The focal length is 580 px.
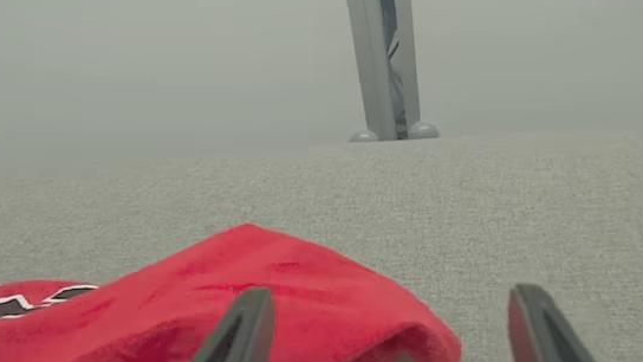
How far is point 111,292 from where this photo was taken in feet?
0.654

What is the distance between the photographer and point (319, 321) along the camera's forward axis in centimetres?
17.3

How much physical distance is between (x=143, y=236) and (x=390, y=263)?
15.0 cm

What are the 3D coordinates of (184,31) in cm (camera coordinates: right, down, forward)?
(-15.7, -17.1, 72.2)

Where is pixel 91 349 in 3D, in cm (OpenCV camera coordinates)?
(-6.8, 5.0, 17.4)

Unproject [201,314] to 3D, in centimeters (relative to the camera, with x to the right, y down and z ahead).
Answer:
(-3.5, 3.9, 17.3)

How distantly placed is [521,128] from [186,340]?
614 mm

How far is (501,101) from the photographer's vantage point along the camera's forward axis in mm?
697

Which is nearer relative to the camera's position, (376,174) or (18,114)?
(376,174)

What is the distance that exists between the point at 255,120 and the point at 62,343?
1.940 feet

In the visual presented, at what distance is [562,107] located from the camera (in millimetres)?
682

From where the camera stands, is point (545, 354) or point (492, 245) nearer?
point (545, 354)

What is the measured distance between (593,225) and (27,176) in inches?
16.04

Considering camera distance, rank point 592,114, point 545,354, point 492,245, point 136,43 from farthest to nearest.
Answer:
point 136,43 → point 592,114 → point 492,245 → point 545,354

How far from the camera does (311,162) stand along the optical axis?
1.346 ft

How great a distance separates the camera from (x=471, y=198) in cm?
32.9

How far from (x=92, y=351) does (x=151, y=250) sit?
0.160 m

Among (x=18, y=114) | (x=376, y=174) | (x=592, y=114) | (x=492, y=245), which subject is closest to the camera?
(x=492, y=245)

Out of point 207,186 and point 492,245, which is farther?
point 207,186

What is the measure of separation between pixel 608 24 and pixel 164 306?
608 mm

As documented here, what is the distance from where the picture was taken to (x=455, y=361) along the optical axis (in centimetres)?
19.3

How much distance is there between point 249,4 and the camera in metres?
0.692

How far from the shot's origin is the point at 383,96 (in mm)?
723
